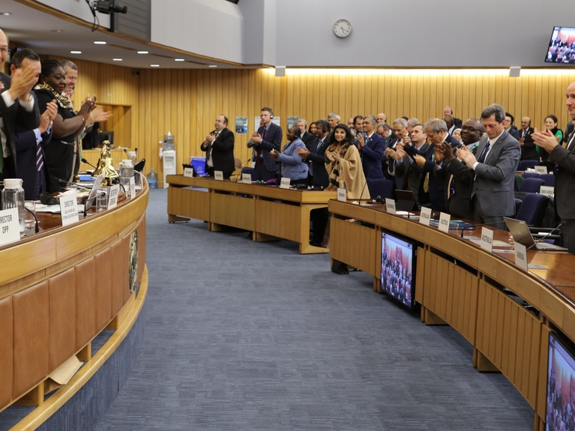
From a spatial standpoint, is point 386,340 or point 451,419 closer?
point 451,419

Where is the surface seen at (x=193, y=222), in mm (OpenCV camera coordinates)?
(-1419, 101, 10656)

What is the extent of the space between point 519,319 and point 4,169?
241cm

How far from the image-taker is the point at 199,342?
176 inches

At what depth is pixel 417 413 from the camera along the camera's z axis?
11.4 feet

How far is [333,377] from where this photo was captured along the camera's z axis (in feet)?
12.9

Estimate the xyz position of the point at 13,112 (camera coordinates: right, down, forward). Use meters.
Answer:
(-1.18, -0.45, 2.99)

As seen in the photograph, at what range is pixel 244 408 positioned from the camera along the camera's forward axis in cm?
343

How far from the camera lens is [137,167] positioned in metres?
5.39

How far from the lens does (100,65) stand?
44.5 feet

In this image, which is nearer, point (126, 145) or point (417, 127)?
point (417, 127)

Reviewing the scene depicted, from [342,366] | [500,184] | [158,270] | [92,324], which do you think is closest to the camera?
[92,324]

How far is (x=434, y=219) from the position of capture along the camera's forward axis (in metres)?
5.19

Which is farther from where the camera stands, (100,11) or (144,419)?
(100,11)

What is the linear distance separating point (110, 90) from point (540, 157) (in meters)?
8.13

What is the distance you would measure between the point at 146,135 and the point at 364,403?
12579 mm

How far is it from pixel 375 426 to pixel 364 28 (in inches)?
456

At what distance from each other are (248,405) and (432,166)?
337cm

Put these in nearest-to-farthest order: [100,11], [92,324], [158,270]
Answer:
1. [92,324]
2. [158,270]
3. [100,11]

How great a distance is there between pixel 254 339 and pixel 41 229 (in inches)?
87.2

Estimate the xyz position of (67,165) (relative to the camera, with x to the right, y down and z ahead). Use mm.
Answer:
(-1367, -312, 4346)

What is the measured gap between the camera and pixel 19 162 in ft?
11.8

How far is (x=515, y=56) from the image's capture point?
13894mm
